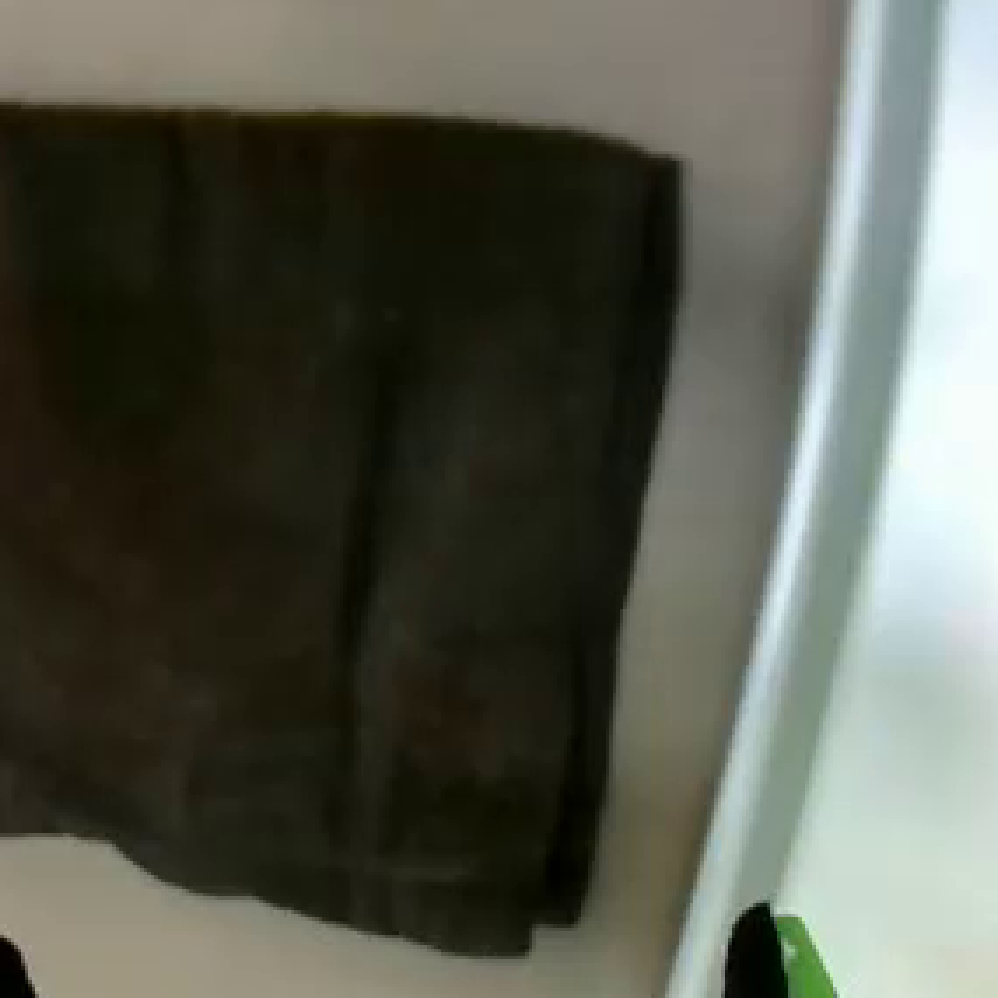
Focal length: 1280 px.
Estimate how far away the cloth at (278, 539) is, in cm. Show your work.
Actual size ≈ 15.9 cm
Edge pixels: (249, 895), (314, 116)
Size in pixels = √((314 − 249)² + (895 − 116)²) = 782 px
Depth = focal length × actual size ÷ size in pixels = 1280 × 15.9 ÷ 782 = 26.0 cm
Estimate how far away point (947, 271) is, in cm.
20.6
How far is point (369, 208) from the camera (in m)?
0.238
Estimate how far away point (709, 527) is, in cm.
23.1
